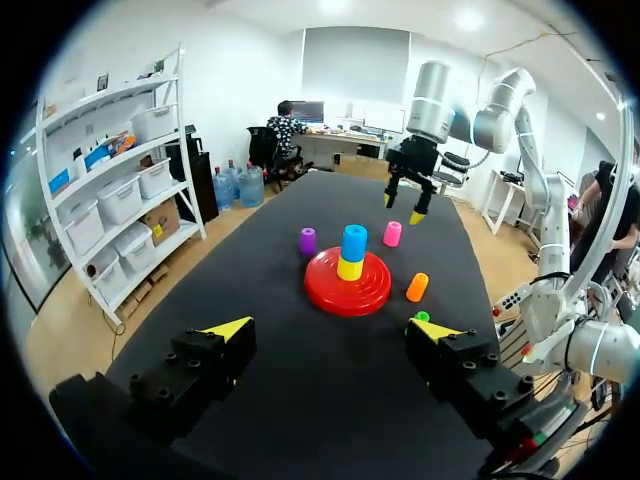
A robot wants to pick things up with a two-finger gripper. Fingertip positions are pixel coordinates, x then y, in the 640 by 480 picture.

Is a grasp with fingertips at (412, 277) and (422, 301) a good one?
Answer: Yes

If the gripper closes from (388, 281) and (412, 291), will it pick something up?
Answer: No

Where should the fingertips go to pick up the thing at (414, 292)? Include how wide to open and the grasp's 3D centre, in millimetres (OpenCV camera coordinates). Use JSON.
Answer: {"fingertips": [[405, 283], [427, 294]], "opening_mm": 50, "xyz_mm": [168, 87, 378]}

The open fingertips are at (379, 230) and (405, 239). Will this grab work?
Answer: Yes

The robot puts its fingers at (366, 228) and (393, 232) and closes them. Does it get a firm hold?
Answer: No

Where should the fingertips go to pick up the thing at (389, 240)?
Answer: [[381, 232], [403, 238]]

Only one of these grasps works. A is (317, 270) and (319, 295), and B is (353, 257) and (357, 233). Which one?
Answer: B

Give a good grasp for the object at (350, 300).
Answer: [[336, 241], [370, 247]]

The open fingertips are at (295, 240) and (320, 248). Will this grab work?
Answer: Yes

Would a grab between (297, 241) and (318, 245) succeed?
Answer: Yes

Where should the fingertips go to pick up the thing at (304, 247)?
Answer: [[296, 243], [319, 243]]

